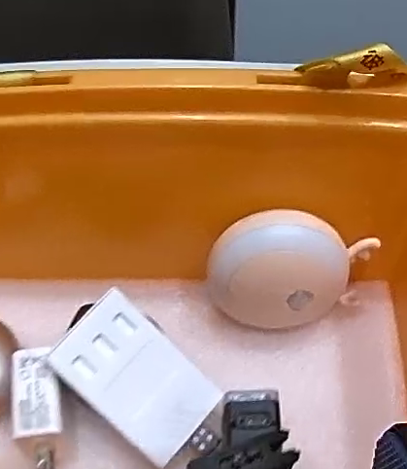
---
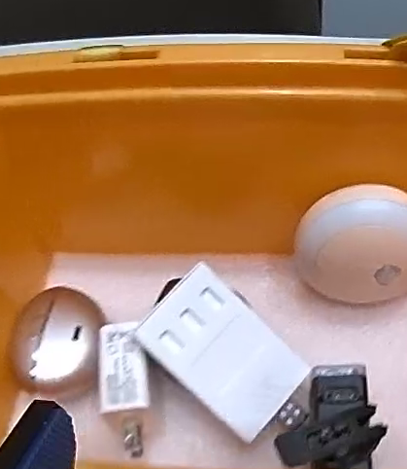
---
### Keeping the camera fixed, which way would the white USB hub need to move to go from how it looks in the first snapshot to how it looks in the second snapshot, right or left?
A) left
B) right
B) right

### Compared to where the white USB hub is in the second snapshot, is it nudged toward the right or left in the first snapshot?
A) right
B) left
B) left

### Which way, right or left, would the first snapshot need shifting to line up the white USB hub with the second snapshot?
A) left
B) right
B) right

